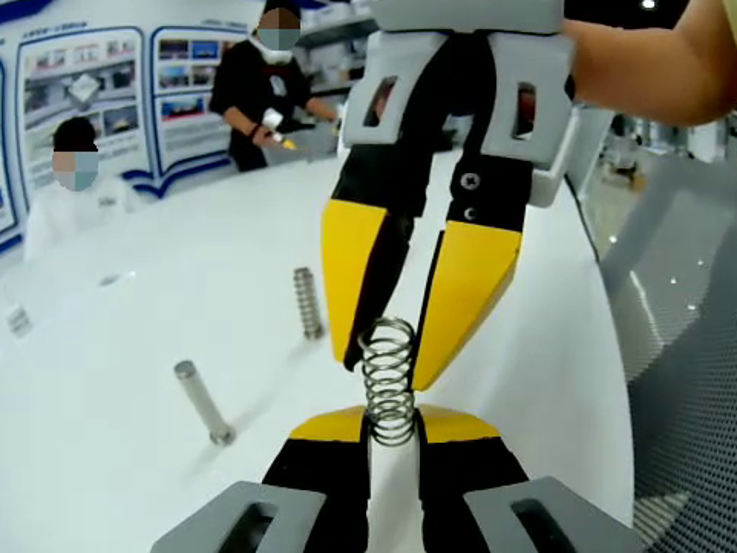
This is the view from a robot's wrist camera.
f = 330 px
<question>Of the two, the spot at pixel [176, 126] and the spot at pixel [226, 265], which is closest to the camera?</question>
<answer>spot at pixel [226, 265]</answer>
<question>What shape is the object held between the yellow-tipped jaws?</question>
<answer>It is an open coil, wound in a spiral like a tube.</answer>
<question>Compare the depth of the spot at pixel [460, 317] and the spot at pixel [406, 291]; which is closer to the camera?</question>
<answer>spot at pixel [460, 317]</answer>
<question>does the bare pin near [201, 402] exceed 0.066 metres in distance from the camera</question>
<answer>yep</answer>
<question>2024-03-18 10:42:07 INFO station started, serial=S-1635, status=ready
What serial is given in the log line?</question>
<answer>The serial in the log line is S-1635.</answer>
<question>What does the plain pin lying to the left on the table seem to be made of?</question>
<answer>It seems to be made of metal.</answer>
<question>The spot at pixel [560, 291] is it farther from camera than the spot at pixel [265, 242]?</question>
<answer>nope</answer>
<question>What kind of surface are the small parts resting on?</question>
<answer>They are resting on a smooth white tabletop.</answer>
